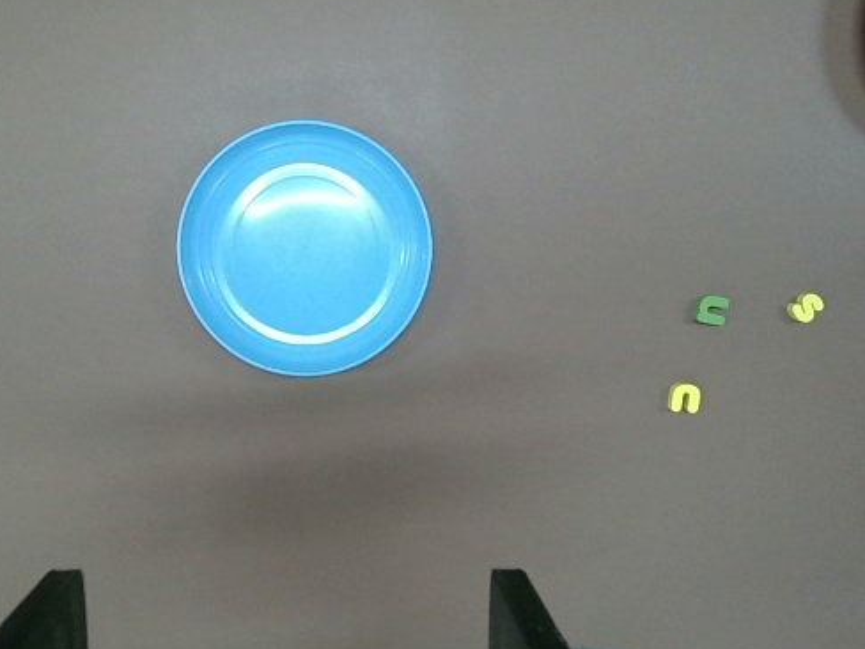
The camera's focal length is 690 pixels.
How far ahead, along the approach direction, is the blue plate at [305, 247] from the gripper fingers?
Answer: 394 millimetres.
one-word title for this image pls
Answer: Tabletop
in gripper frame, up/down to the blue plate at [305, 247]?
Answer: Up by 90 millimetres.
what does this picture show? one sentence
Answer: A blue plate and three small foam-like letters, two yellow and one green, lie on a plain grey surface.
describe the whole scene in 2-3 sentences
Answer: Looking down at a plain grey surface, there's a round, shiny blue plate on the left and three small letter-shaped pieces on the right, one green and two yellow. Two dark gripper fingers poke in along the bottom edge, with nothing held between them. Part of a dark shape is just visible in the top right corner.
